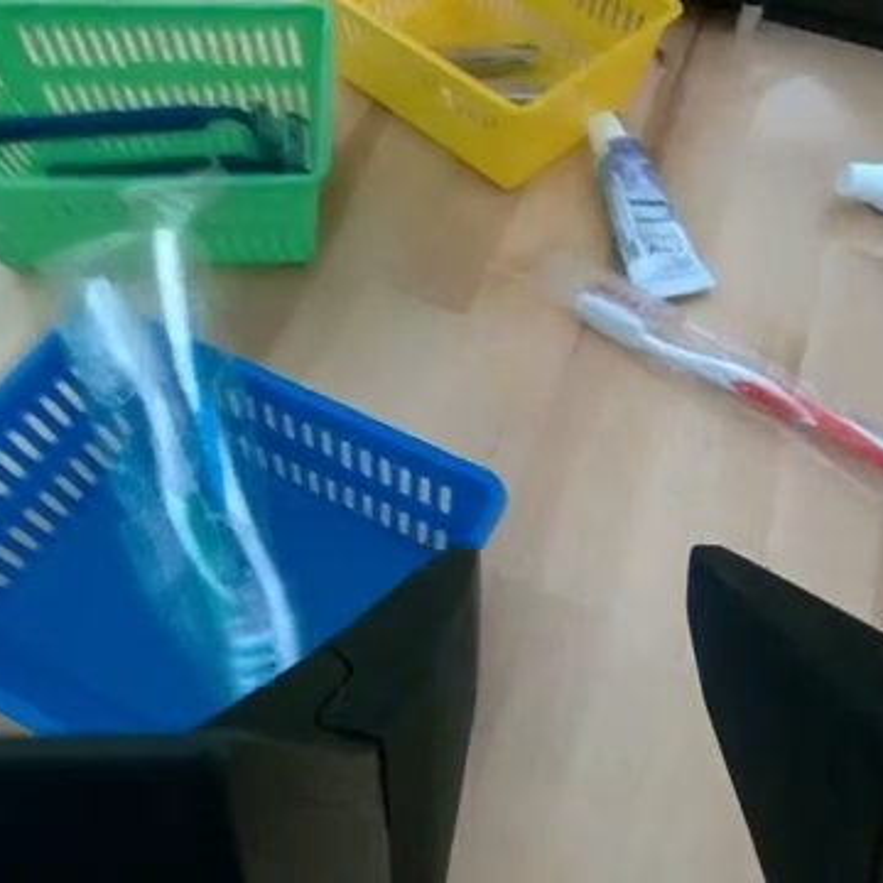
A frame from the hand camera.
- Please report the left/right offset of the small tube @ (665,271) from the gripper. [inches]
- 2.1 in right
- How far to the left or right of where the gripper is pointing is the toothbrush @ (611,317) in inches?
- 1.1 in right
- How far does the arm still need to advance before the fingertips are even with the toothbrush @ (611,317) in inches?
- 9.1 in
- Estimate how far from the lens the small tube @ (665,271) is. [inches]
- 13.5 in
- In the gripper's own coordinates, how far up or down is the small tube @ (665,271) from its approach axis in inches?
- 0.4 in up
